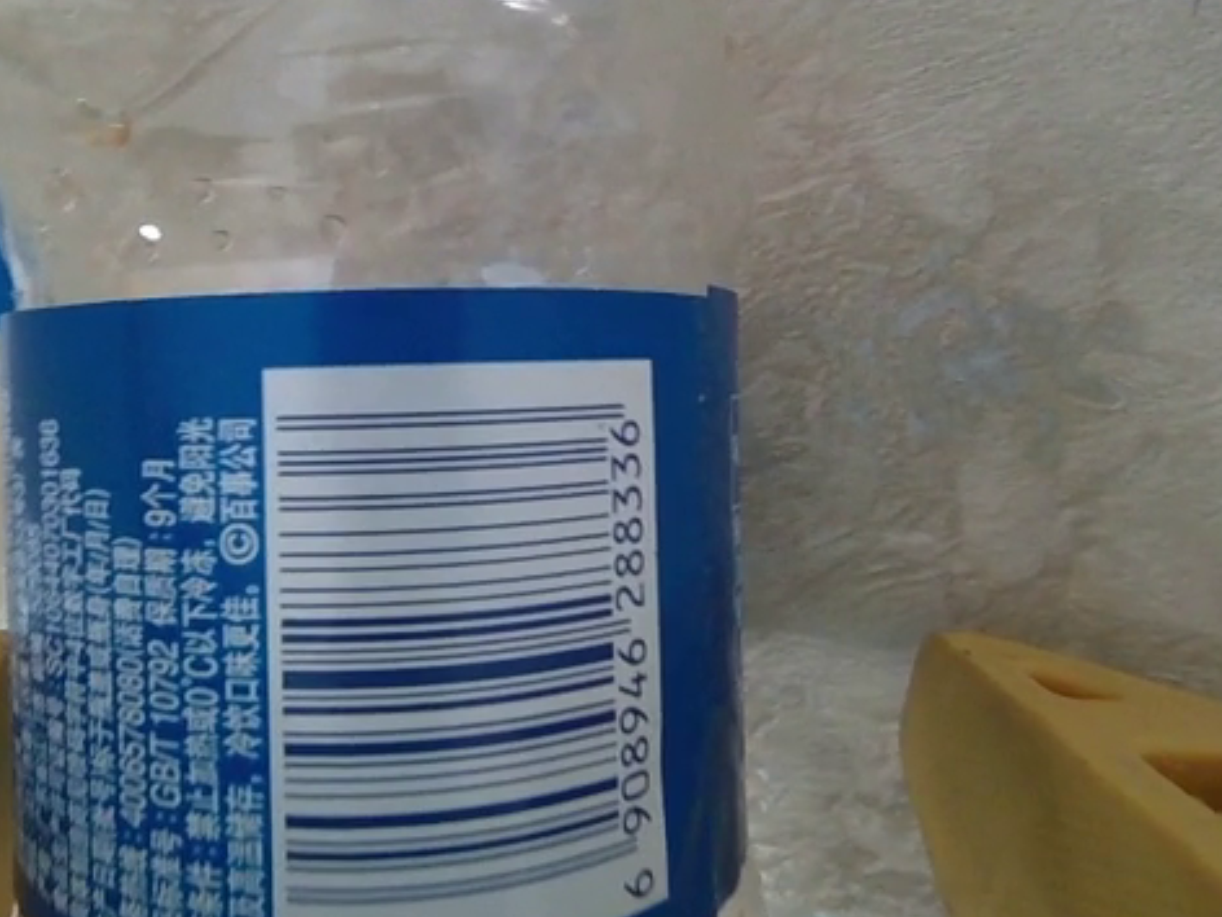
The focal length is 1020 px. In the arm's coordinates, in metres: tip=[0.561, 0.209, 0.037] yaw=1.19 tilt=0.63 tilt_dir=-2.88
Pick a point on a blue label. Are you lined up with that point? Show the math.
Blue label: at (363, 555)
Going straight down, the gripper lands at: (480, 680)
Error right in the picture: about 0.011 m, ignoring height (the point only appears left of the landing spot because of the viewpoint)
Error up in the picture: about 0.021 m
Picture right, in the arm's axes = (cos(yaw), sin(yaw)) = (cos(1.19), sin(1.19)) = (0.372, 0.928)
Picture up, in the arm's axes = (-sin(yaw), cos(yaw)) = (-0.928, 0.372)
Move = error right * picture right + error up * picture up = 0.011 * (0.372, 0.928) + 0.021 * (-0.928, 0.372) = (-0.015, 0.018) m
Goal = tip + move = (0.561, 0.209) + (-0.015, 0.018) = (0.546, 0.227) m
Distance to move = sqrt((-0.015)^2 + 0.018^2) = 0.023 m
Lined up (within 0.02 m)? 0.023 >= 0.02, so no
